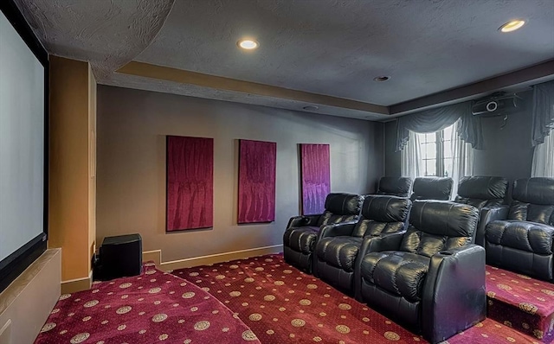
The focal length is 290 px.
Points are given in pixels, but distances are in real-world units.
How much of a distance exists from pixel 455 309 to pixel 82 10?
351cm

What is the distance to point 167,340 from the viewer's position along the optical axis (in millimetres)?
1841

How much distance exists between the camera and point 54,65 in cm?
255

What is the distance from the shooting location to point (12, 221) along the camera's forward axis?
1708mm

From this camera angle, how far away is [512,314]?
248cm

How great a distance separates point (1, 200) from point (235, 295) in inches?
88.4

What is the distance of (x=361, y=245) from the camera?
10.1ft

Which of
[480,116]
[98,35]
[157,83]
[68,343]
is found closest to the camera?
[68,343]

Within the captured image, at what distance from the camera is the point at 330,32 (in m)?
2.56

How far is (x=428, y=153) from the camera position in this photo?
5.35 meters

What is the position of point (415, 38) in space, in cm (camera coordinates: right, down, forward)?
(130, -126, 268)

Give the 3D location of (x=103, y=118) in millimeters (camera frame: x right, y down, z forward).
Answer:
(-2175, -667, 3578)

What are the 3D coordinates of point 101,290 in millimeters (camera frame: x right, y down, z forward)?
(-1599, 1086, 2604)

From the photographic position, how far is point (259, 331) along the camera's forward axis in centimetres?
242

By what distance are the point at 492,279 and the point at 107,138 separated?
4740mm

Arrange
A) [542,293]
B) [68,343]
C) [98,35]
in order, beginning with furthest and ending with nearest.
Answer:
1. [542,293]
2. [98,35]
3. [68,343]

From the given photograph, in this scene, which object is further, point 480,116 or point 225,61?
point 480,116

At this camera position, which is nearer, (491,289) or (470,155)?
(491,289)

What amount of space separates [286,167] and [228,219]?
1355mm

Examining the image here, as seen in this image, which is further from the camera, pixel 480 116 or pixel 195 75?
pixel 480 116

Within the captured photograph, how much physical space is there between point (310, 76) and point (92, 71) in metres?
2.49

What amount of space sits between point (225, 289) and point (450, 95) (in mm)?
4309

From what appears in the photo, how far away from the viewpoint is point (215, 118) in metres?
4.29
